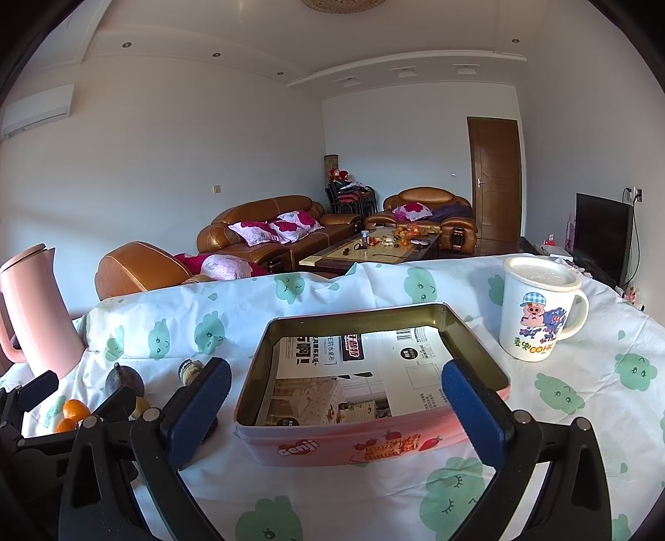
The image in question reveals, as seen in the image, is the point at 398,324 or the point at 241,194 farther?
the point at 241,194

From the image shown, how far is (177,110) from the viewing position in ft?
6.01

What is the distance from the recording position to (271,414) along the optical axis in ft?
0.66

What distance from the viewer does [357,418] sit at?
0.19 metres

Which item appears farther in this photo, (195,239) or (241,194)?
(241,194)

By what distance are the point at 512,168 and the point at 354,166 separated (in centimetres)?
279.9

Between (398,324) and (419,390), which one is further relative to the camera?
(398,324)

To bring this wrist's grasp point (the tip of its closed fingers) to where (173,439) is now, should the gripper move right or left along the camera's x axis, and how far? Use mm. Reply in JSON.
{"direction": "left", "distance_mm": 49}

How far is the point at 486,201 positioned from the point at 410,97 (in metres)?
2.20

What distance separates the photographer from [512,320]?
22.4cm

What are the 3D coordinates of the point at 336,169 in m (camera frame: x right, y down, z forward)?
(0.008, -2.074, 4.199)

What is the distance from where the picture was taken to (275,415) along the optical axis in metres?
0.20

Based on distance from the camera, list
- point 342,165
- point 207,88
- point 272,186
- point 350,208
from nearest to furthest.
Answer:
point 207,88 → point 272,186 → point 350,208 → point 342,165

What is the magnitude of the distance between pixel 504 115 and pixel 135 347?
4906 mm

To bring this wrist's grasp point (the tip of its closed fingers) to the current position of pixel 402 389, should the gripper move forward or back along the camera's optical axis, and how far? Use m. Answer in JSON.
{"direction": "forward", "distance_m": 0.088}

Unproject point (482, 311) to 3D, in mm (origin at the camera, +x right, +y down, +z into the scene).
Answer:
(194, 33, 296)

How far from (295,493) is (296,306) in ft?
0.71

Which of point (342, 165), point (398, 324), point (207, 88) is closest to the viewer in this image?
point (398, 324)

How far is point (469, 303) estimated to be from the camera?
30.4cm

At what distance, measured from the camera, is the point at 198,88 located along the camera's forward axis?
195.1 centimetres

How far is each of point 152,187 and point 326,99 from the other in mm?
3653

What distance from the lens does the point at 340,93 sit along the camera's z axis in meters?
3.68

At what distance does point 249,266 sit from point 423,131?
3.77 meters

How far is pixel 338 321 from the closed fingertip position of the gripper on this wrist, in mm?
153

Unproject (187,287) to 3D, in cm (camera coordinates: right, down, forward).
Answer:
(-22.5, 0.1, 34.2)

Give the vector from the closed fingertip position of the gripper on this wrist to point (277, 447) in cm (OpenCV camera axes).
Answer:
(-4.0, 7.0, 1.4)

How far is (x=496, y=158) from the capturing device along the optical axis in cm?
317.7
